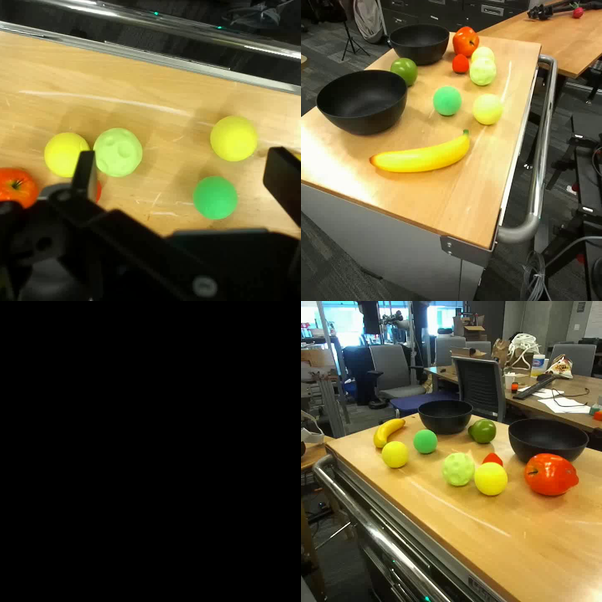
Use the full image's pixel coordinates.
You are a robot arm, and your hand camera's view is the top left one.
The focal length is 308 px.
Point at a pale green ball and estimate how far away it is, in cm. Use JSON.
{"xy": [118, 152], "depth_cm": 38.8}
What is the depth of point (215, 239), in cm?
8.9
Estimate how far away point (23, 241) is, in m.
0.10
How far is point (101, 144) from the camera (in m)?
0.39
